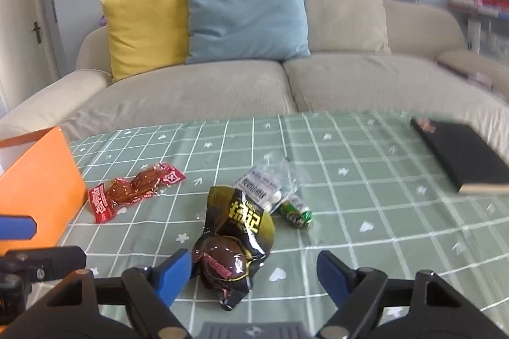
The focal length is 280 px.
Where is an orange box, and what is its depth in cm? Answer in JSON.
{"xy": [28, 175], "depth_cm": 23.2}
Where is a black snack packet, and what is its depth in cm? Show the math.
Location: (235, 244)
Opposite edges: (218, 296), (247, 195)
Apparent size = sqrt((247 - 218)^2 + (296 - 195)^2) = 105 px
Real size ≈ 8.7 cm
Depth = focal length * real size / apparent size = 280 * 8.7 / 105 = 23.2 cm
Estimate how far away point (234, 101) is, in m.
0.579
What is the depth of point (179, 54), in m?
0.932
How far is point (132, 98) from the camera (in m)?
0.668
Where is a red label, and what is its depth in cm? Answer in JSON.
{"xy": [104, 213], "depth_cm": 31.2}
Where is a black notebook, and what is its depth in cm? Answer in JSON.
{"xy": [471, 165], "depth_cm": 30.4}
